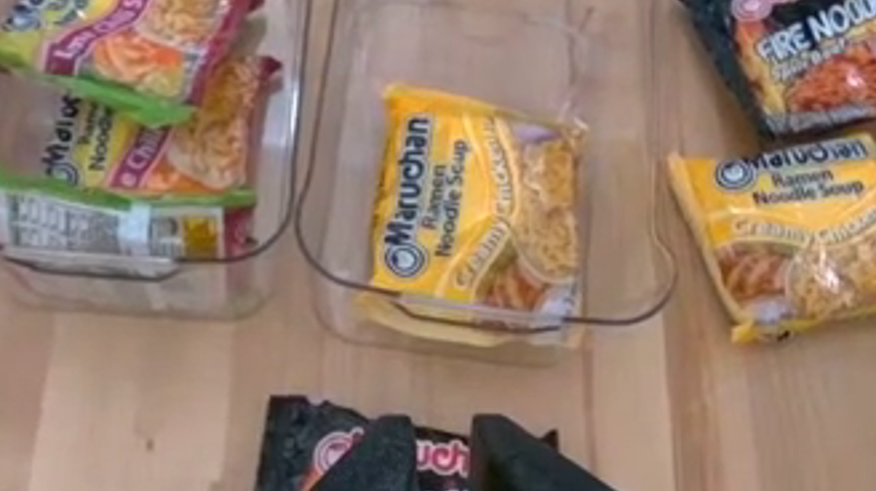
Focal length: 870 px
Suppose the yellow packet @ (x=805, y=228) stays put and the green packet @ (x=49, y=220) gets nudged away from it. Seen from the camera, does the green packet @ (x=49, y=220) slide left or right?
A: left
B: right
A
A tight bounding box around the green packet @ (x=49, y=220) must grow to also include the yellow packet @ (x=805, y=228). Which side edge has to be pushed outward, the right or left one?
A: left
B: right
B
